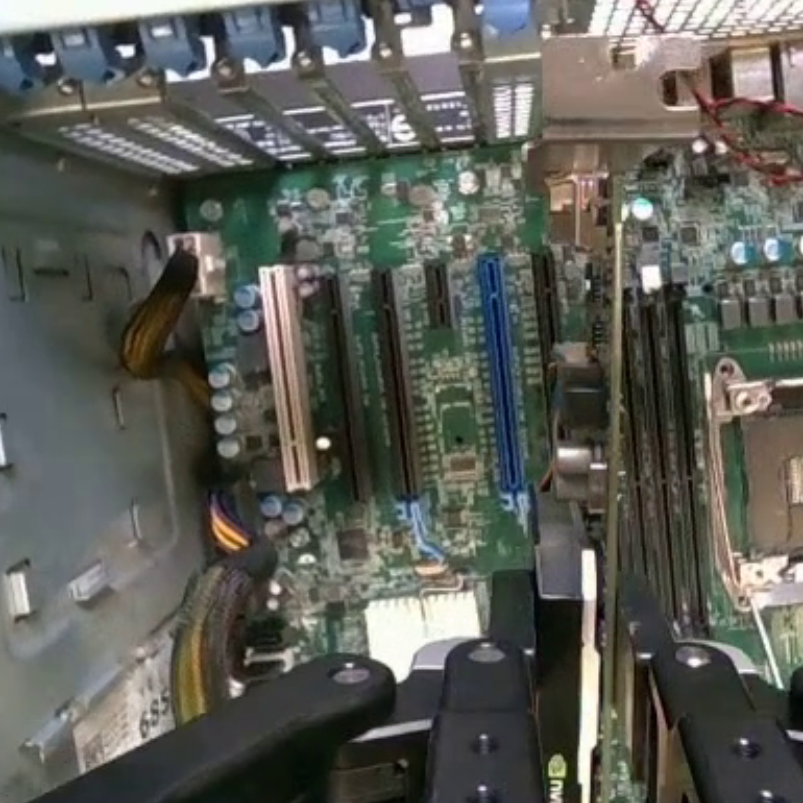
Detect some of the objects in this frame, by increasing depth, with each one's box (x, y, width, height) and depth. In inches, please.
1. black cable bundle: [171, 563, 86, 161]; 9.8 in
2. black cable bundle: [119, 248, 92, 159]; 10.0 in
3. black memory slot: [532, 248, 27, 130]; 12.1 in
4. black memory slot: [423, 261, 30, 69]; 12.3 in
5. blue expansion slot: [478, 254, 48, 242]; 12.3 in
6. black memory slot: [640, 298, 52, 336]; 12.4 in
7. black memory slot: [653, 288, 54, 348]; 12.4 in
8. black memory slot: [321, 275, 52, 228]; 12.5 in
9. black expansion slot: [373, 269, 50, 232]; 12.5 in
10. black memory slot: [624, 300, 52, 319]; 12.7 in

